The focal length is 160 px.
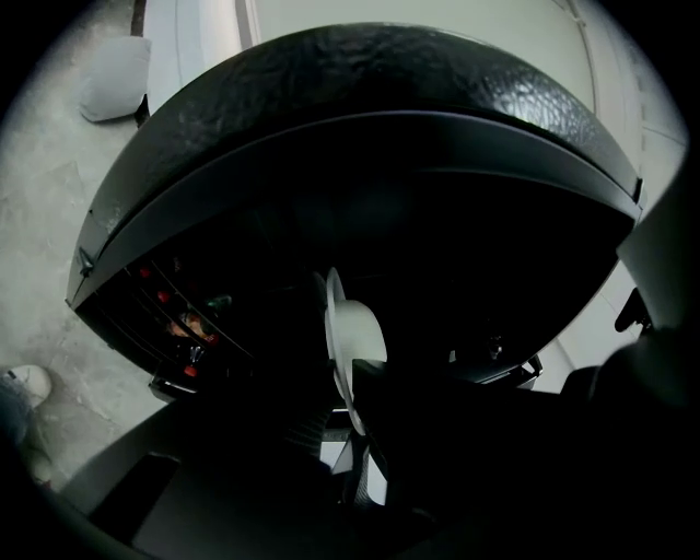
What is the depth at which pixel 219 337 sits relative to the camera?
0.330 metres

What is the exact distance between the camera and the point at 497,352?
0.754 feet

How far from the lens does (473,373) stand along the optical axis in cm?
22.7

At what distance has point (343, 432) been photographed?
213 millimetres

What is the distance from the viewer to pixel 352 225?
0.331 metres

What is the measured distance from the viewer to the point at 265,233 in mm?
305

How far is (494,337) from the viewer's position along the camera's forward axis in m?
0.236
